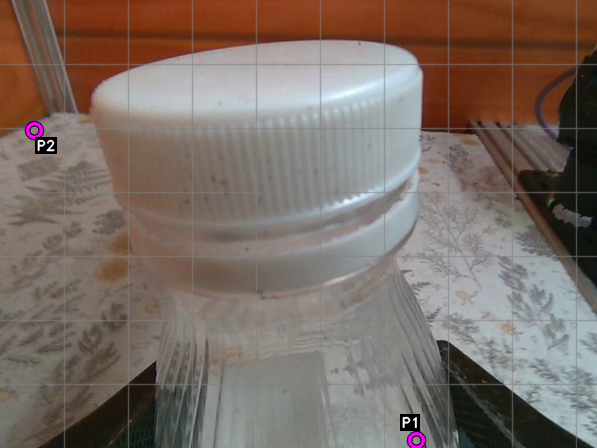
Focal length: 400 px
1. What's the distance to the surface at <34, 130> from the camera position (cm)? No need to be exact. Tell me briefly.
Roughly 62cm.
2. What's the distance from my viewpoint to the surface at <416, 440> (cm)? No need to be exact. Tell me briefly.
Looks like 7cm.
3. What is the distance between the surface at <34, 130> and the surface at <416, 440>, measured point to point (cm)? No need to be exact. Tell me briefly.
The distance is about 72cm.
